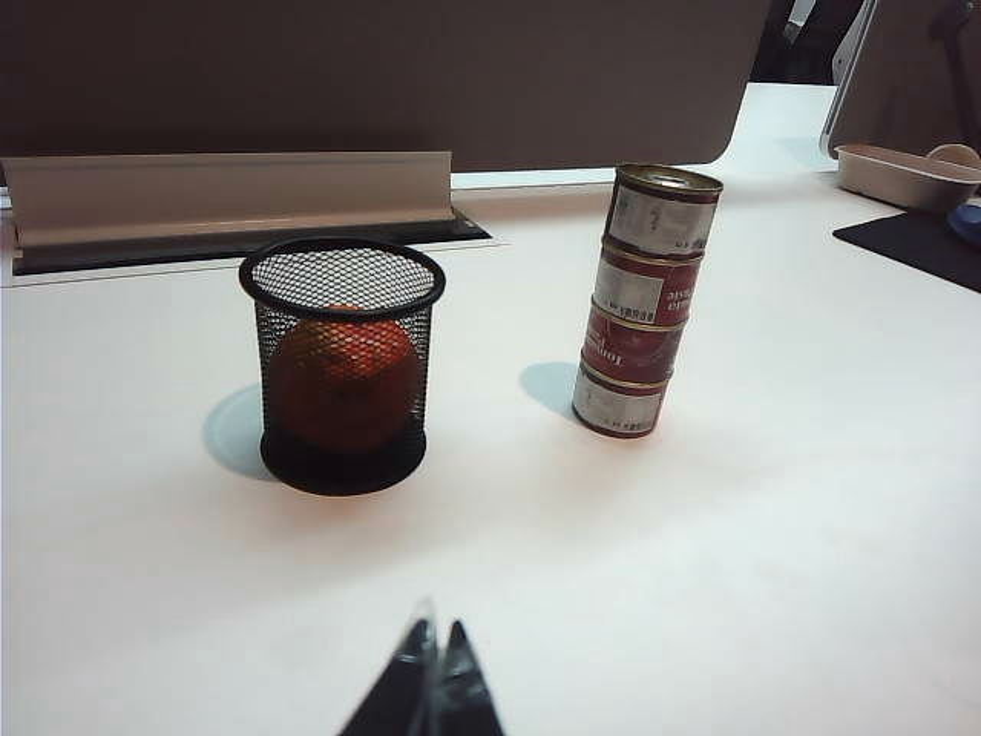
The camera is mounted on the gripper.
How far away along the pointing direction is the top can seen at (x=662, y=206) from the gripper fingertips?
Around 265 millimeters forward.
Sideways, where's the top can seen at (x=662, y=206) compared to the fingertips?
Estimate: 83 millimeters to the right.
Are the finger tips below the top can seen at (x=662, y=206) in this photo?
Yes.
